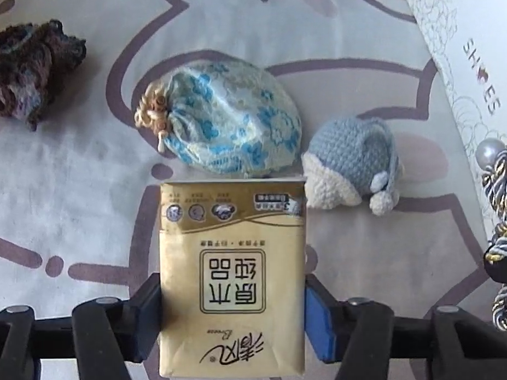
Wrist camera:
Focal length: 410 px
- If the gold tissue pack and the blue floral pouch swapped places, would the gold tissue pack end up farther from the camera than it is now?
= yes
- Going from the top of the image toward the bottom, which do you get to later: the blue floral pouch or the gold tissue pack?
= the gold tissue pack
- If the blue floral pouch and the gold tissue pack swapped places, would the blue floral pouch look smaller to the camera afterward?
= no
